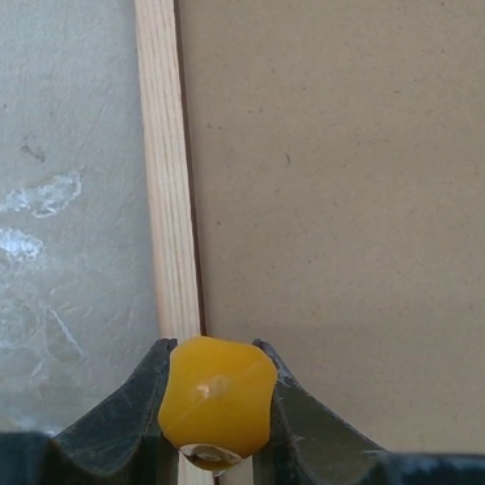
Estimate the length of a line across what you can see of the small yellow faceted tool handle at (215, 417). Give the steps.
Actual size ≈ 2.5 cm
Opposite edges: (206, 470), (229, 341)
Size in the image = √((229 − 206)² + (470 − 341)²) = 131 px
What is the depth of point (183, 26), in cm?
21.0
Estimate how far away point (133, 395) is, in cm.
10.3
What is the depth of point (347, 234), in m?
0.203
